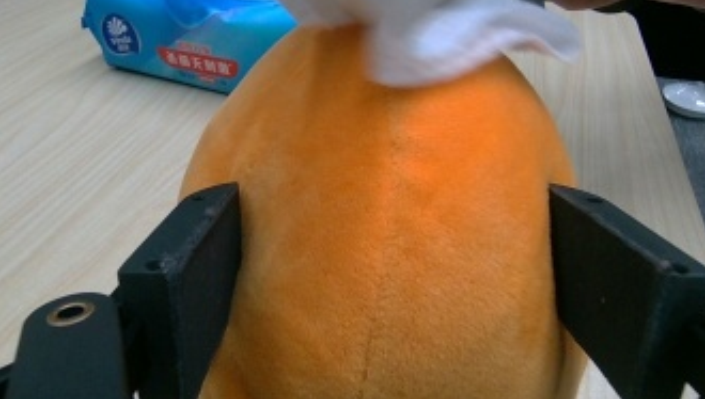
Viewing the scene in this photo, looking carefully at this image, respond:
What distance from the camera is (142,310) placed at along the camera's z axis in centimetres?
6.7

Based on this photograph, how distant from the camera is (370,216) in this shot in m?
0.078

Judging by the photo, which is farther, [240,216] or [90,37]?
[90,37]

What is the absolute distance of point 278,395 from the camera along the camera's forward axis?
0.079m

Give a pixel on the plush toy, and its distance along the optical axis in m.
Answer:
(385, 248), 0.076 m

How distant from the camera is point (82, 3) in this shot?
16.90 inches

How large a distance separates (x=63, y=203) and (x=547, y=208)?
0.230 metres

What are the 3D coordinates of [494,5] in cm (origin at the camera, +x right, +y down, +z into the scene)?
(2.7, -3.8, 8.8)

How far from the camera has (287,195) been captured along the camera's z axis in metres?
0.086

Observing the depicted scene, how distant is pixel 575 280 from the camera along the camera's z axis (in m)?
0.086

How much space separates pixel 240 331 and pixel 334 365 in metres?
0.021

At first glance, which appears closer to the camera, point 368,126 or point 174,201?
point 368,126

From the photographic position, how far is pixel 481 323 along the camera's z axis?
2.99 inches

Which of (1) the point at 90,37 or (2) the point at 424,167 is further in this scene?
(1) the point at 90,37

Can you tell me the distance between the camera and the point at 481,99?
0.088m

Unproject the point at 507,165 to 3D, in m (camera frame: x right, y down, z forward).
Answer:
(0.028, -0.006, 0.085)

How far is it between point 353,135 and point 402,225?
0.061 feet

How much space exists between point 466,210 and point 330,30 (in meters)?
0.046
